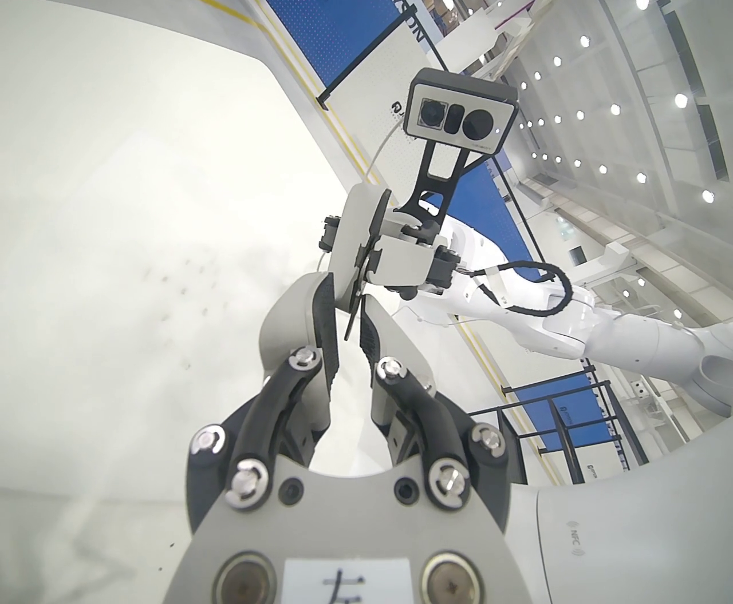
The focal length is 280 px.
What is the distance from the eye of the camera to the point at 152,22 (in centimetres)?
117.8

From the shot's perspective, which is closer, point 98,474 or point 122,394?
point 98,474

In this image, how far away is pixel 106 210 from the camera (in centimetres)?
20.7

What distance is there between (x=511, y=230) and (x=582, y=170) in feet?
21.531

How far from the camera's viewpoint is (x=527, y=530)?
32.0cm

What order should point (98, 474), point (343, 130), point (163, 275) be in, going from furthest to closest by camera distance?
1. point (343, 130)
2. point (163, 275)
3. point (98, 474)

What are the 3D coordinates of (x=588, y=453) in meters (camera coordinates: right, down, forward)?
(3.578, 2.336, 3.963)

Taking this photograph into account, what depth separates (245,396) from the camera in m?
0.252

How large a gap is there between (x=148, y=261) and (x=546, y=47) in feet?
32.254

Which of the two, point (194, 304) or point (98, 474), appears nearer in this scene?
point (98, 474)

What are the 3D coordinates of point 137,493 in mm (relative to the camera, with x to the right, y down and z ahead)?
(-141, 124, 165)

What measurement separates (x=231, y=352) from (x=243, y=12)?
2.956 meters

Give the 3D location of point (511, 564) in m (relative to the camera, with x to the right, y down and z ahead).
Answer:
(0.031, 0.053, 0.051)

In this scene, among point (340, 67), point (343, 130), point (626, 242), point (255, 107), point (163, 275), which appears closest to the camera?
point (163, 275)

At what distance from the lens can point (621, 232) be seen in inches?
229.84

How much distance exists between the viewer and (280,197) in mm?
408

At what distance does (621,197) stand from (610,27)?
11.655 feet

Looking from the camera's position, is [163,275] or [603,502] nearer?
[163,275]

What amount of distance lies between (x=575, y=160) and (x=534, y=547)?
31.120ft

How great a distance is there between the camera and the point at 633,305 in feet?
19.395

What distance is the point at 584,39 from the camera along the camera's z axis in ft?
16.700

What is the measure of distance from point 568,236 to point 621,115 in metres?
2.705

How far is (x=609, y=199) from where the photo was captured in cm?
632.9
